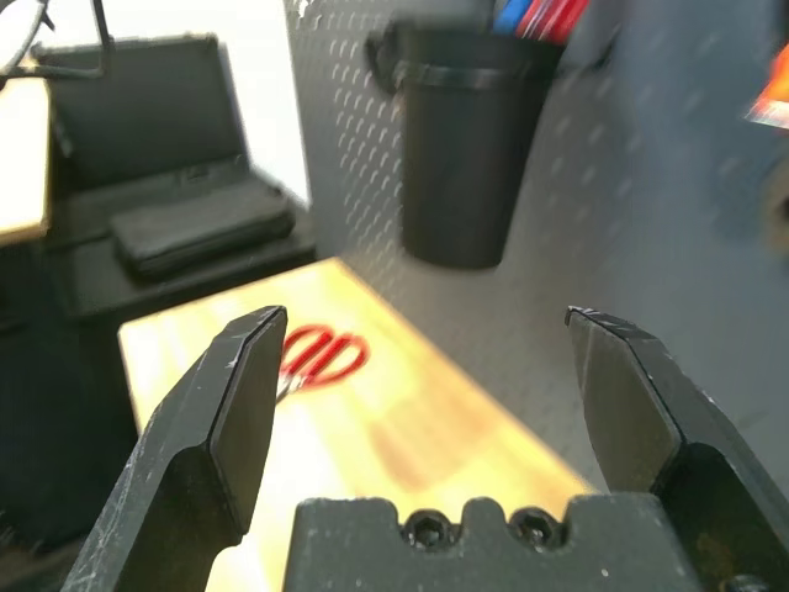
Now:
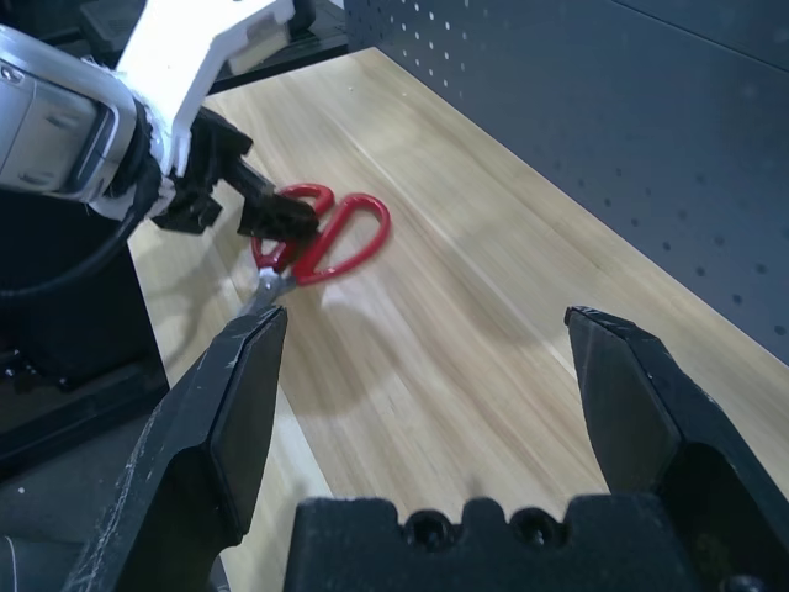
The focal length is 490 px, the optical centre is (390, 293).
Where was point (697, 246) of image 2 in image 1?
[533, 414]
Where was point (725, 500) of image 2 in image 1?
on the gripper
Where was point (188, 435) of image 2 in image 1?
on the gripper
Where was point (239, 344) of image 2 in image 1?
on the gripper
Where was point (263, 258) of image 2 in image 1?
hidden
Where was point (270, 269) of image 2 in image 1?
hidden
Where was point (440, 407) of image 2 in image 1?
hidden
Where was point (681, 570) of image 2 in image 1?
on the gripper
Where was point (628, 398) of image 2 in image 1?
on the gripper
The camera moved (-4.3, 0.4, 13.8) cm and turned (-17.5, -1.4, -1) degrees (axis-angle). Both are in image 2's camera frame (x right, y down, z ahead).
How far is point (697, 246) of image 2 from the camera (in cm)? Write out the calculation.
Match in image 1: (533, 414)
Lens distortion: small
Corrected for the turn = (533, 414) rotated by (17.5, 1.4, 1) degrees = (541, 265)
Disparity in x = 541 - 697 = -156 px
Pixels from centre = 541 - 390 = 151 px
Depth = (focal length * move right - pixels from centre * move ahead) / disparity = (490 * (-4.3) - 151 * 13.8) / (-156) = (-2107 - 2083.8) / (-156) = -4190.8 / (-156) = 26.9 cm
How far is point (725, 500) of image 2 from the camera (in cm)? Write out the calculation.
Match in image 1: it moves with the camera, so can't triangulate
Depth by eye ~ 7.1 cm
